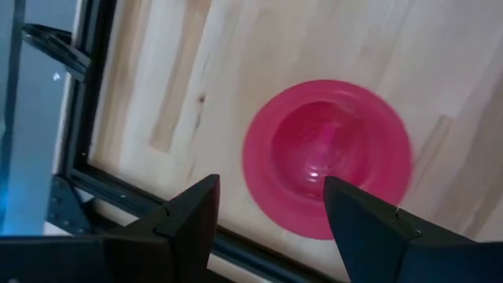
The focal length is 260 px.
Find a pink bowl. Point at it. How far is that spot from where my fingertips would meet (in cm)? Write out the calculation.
Where the fingertips would meet: at (276, 188), depth ≈ 11.0 cm
Pink bowl: at (327, 130), depth ≈ 22.5 cm
Forward = object depth - fingertip depth = 22.5 - 11.0 = 11.5 cm
Right of the fingertips ≈ 5.5 cm
Down from the fingertips ≈ -3.0 cm
Distance = √(forward² + right² + down²) = √(11.5² + 5.5² + (-3.0)²) = 13.1 cm
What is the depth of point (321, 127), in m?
0.225
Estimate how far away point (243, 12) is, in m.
0.225
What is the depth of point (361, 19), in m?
0.205
